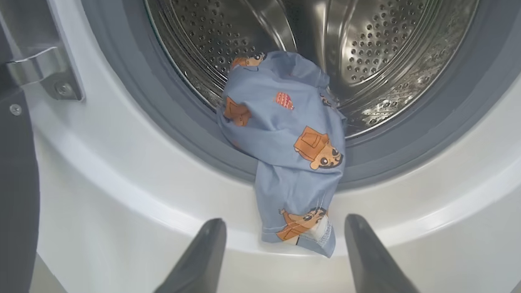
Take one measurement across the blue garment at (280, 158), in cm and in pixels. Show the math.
Real size ~ 20.7 cm
Edge pixels: (279, 241), (282, 51)
Apparent size = sqrt((282 - 279)**2 + (241 - 51)**2) = 190 px
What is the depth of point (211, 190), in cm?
30.5
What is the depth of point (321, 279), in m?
0.376
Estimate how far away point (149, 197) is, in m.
0.301
